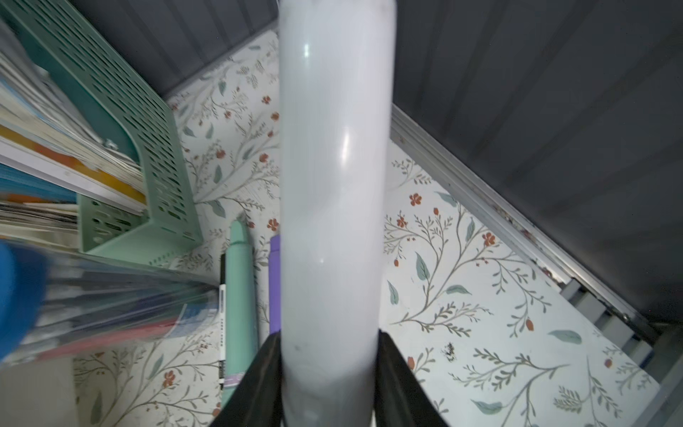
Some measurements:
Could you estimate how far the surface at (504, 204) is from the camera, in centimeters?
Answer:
35.4 cm
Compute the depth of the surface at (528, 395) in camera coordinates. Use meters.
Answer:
0.241 m
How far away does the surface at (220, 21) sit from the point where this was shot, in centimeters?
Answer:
45.8 cm
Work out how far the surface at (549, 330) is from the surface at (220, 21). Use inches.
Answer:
26.4 in
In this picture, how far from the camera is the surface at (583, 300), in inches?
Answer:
11.1 in
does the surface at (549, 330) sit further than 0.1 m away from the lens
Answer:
yes
